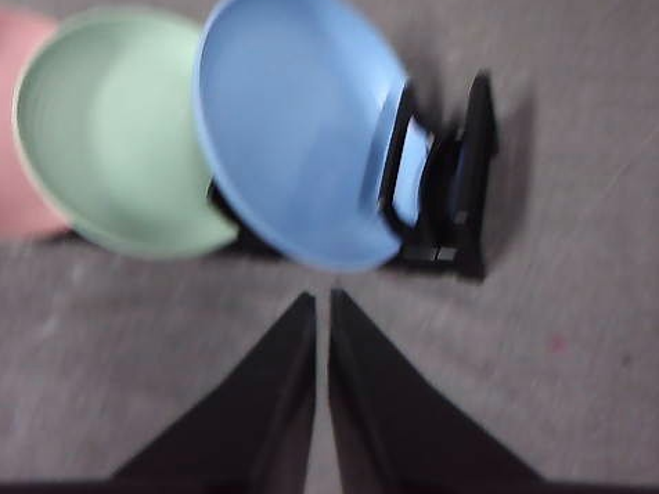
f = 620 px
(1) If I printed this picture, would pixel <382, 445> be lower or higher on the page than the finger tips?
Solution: Lower.
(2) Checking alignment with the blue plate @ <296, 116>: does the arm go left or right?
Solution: Left.
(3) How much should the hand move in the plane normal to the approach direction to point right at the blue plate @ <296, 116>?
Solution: 0.016 metres left and 0.052 metres down.
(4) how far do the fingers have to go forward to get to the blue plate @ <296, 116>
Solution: Around 0.301 metres.
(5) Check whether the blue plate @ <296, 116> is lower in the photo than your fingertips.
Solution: No.
